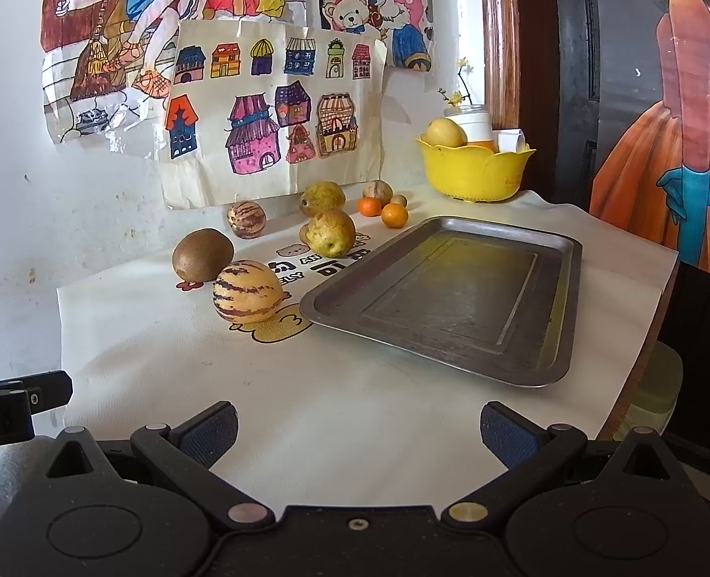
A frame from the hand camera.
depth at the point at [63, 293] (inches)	14.0
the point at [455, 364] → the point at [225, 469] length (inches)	5.8
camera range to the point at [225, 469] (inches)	6.8
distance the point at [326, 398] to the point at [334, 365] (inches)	1.3
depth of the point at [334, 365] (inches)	9.8
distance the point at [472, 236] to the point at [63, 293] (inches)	20.4
